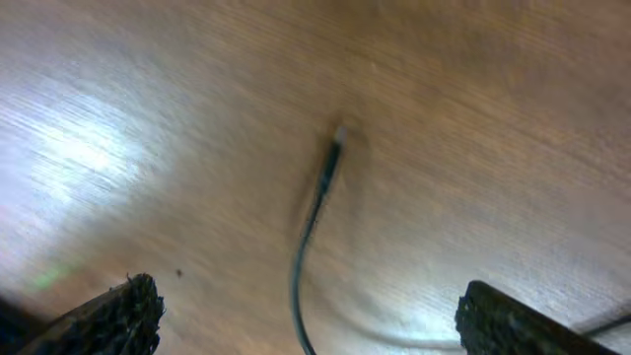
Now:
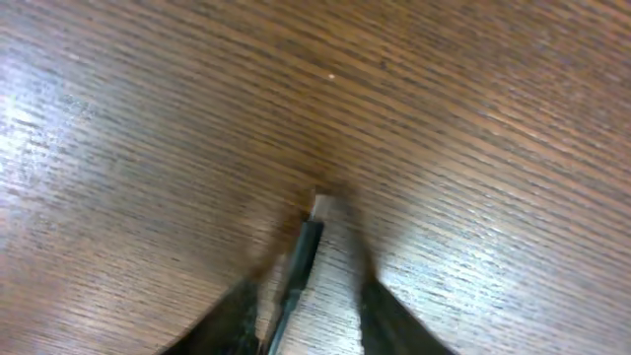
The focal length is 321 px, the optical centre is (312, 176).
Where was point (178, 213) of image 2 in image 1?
[282, 144]
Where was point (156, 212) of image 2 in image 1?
[269, 143]
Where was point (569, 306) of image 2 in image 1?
[525, 223]
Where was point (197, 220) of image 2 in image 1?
[292, 149]
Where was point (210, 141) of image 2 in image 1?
[306, 102]
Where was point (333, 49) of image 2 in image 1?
[377, 54]
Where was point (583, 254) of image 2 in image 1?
[529, 184]
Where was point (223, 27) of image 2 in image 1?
[321, 42]
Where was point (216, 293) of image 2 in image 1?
[296, 200]
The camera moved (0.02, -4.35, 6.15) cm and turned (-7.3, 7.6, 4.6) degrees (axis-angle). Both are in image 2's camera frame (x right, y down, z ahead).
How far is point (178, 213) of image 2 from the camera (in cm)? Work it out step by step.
Match in image 1: (282, 144)
Lens distortion: small
With the camera's turn undone = (282, 144) rotated by (7.3, -7.6, -4.6) degrees = (233, 105)
Disparity in y = 105 - 213 = -108 px
Pixels from centre = 105 - 176 = -71 px
Depth = (focal length * move down - pixels from centre * move ahead) / disparity = (321 * (-4.35) - (-71) * 6.15) / (-108) = (-1396.35 - (-436.65)) / (-108) = -959.7 / (-108) = 8.9 cm
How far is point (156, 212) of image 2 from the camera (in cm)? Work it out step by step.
Match in image 1: (269, 143)
Lens distortion: small
With the camera's turn undone = (269, 143) rotated by (7.3, -7.6, -4.6) degrees = (219, 105)
Disparity in y = 105 - 212 = -107 px
Pixels from centre = 105 - 176 = -71 px
Depth = (focal length * move down - pixels from centre * move ahead) / disparity = (321 * (-4.35) - (-71) * 6.15) / (-107) = (-1396.35 - (-436.65)) / (-107) = -959.7 / (-107) = 9.0 cm
